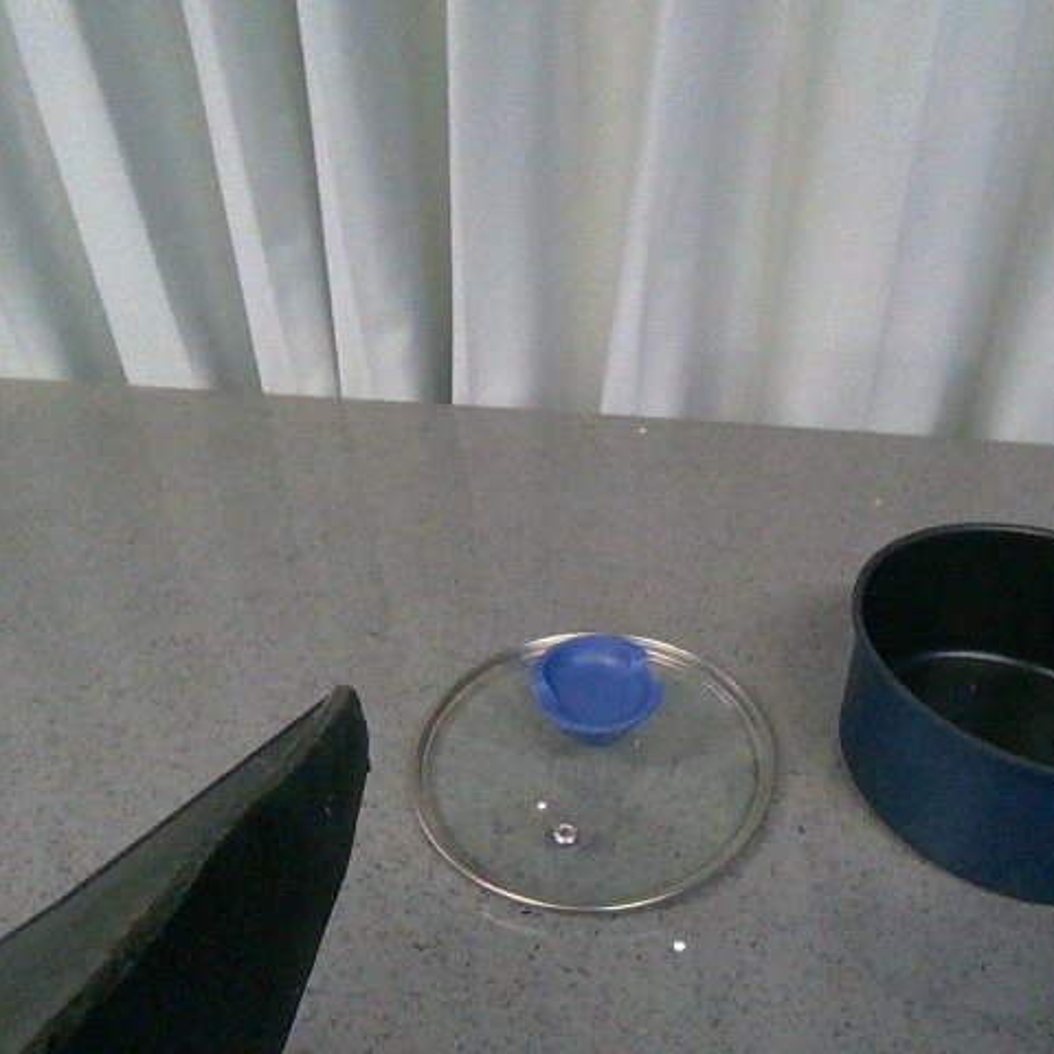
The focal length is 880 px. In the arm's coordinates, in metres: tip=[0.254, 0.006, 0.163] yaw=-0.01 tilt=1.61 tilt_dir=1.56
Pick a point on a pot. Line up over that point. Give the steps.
Pot: pixel (1050, 703)
Going straight down, the gripper lands: below the image
Offset right in the image ~ 0.217 m
Offset up in the image ~ 0.279 m
Image right, in the arm's axes = (cos(yaw), sin(yaw)) = (cos(-0.01), sin(-0.01)) = (1.000, -0.010)
Image up, in the arm's axes = (-sin(yaw), cos(yaw)) = (0.010, 1.000)
Move = offset right * image right + offset up * image up = 0.217 * (1.000, -0.010) + 0.279 * (0.010, 1.000) = (0.220, 0.277) m
New position = tip + move = (0.254, 0.006) + (0.220, 0.277) = (0.474, 0.283) m
Length of the move = sqrt(0.220**2 + 0.277**2) = 0.354 m
Already lined up (within 0.02 m)? 0.354 >= 0.02, so no
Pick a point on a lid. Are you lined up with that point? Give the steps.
Lid: pixel (593, 771)
Going straight down, the gripper lands: below the image
Offset right in the image ~ -0.017 m
Offset up in the image ~ 0.235 m
Image right, in the arm's axes = (cos(yaw), sin(yaw)) = (cos(-0.01), sin(-0.01)) = (1.000, -0.010)
Image up, in the arm's axes = (-sin(yaw), cos(yaw)) = (0.010, 1.000)
Move = offset right * image right + offset up * image up = -0.017 * (1.000, -0.010) + 0.235 * (0.010, 1.000) = (-0.015, 0.235) m
New position = tip + move = (0.254, 0.006) + (-0.015, 0.235) = (0.239, 0.241) m
Length of the move = sqrt((-0.015)**2 + 0.235**2) = 0.235 m
Lined up (within 0.02 m)? 0.235 >= 0.02, so no
